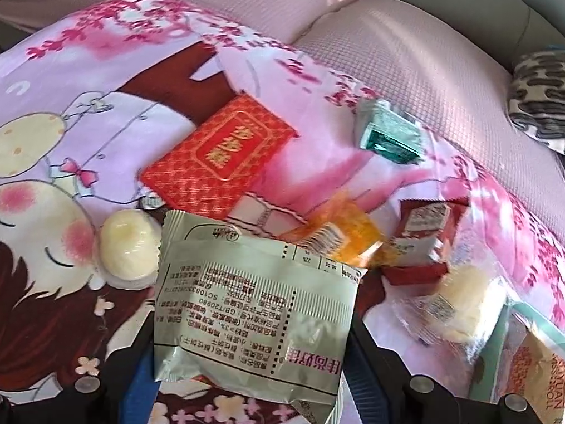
Determine the physical width of the flat red patterned packet @ (222, 157).
About 55 millimeters, judging by the image.

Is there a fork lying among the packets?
No, there is no fork.

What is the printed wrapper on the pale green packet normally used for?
It keeps the contents sealed and clean, and carries printed information about them.

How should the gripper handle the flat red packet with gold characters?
Grip it gently by its edges so the packet and its contents aren't crushed.

